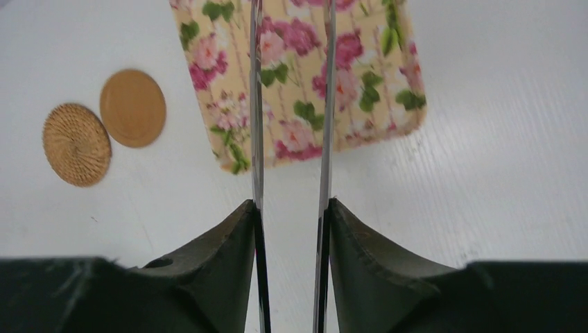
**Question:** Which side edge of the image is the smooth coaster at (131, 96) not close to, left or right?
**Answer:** Right.

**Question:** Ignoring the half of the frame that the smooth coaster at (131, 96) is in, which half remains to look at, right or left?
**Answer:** Right.

